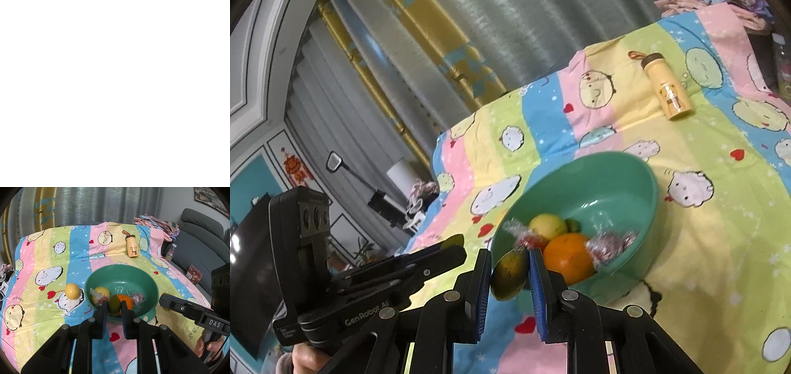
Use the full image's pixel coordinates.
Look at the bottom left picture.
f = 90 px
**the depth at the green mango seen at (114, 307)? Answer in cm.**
Close to 11.1 centimetres.

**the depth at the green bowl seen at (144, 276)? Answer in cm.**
Close to 29.0 centimetres.

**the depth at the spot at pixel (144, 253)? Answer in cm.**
Close to 61.6 centimetres.

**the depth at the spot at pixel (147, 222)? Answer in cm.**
Close to 59.8 centimetres.

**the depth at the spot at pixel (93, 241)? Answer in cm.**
Close to 46.4 centimetres.

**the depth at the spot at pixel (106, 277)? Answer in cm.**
Close to 31.2 centimetres.

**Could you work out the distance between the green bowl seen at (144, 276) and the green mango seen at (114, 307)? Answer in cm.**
Straight line: 21.0 centimetres.

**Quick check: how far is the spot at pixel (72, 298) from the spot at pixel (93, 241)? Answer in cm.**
Straight line: 35.3 centimetres.

